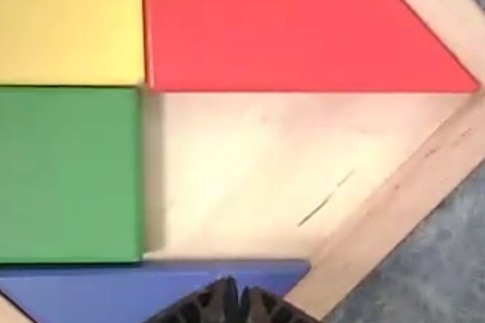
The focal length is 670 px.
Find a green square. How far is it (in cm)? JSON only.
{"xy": [50, 154], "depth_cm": 13.7}
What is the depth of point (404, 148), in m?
0.149
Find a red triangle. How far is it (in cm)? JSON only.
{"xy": [262, 0], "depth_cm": 13.5}
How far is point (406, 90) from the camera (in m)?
0.141
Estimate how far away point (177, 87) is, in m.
0.136
